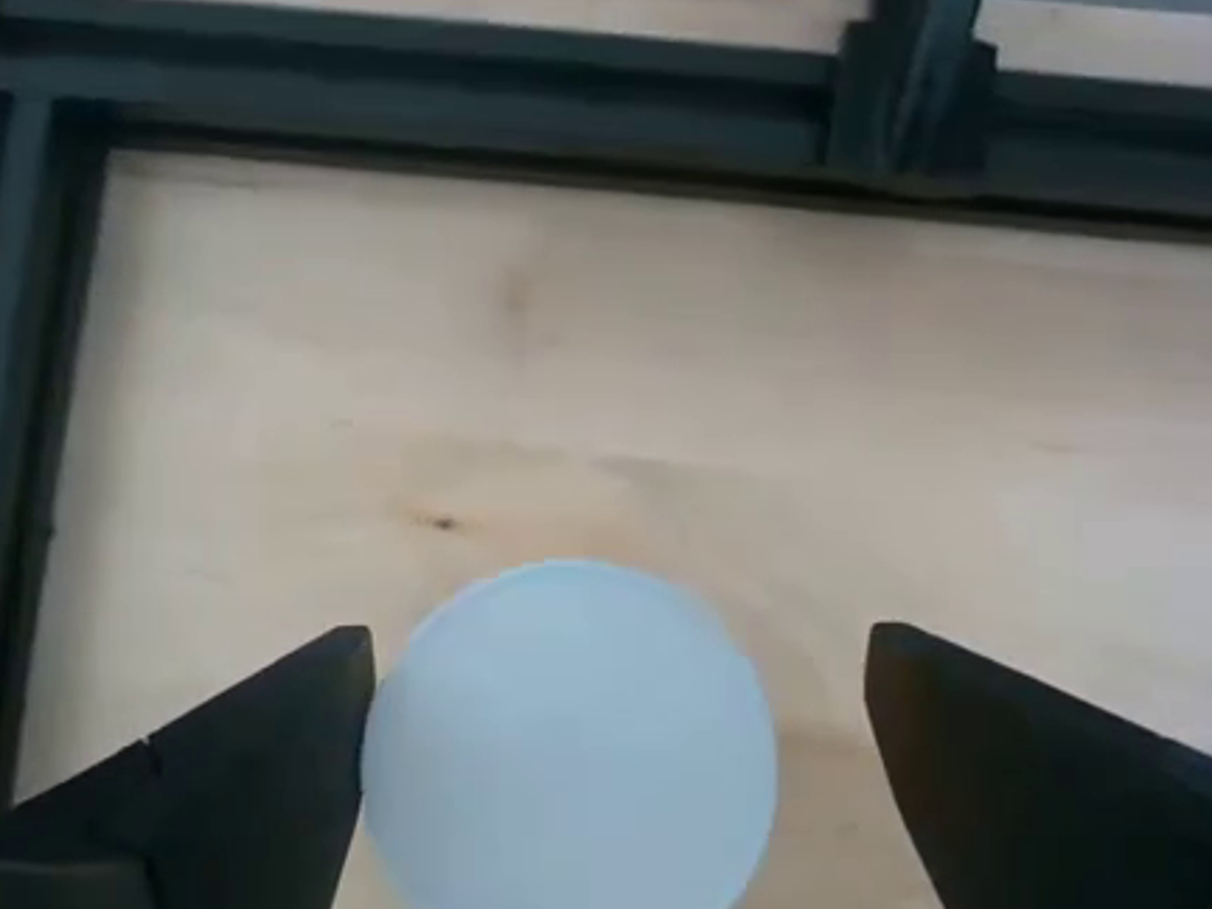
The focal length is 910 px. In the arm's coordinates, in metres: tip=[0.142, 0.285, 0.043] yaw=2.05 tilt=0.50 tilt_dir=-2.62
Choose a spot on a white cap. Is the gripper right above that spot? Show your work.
White cap: pixel (568, 775)
Where the gripper would land: (634, 656)
Offset right in the picture ≈ -0.007 m
Offset up in the picture ≈ -0.012 m
Picture right, in the arm's axes = (cos(yaw), sin(yaw)) = (cos(2.05), sin(2.05)) = (-0.461, 0.887)
Picture up, in the arm's axes = (-sin(yaw), cos(yaw)) = (-0.887, -0.461)
Move = offset right × picture right + offset up × picture up = -0.007 × (-0.461, 0.887) + (-0.012) × (-0.887, -0.461) = (0.014, -0.001) m
Goal = tip + move = (0.142, 0.285) + (0.014, -0.001) = (0.156, 0.284) m
Distance to move = √(0.014² + (-0.001)²) = 0.014 m
Lined up (within 0.02 m)? 0.014 < 0.02, so yes
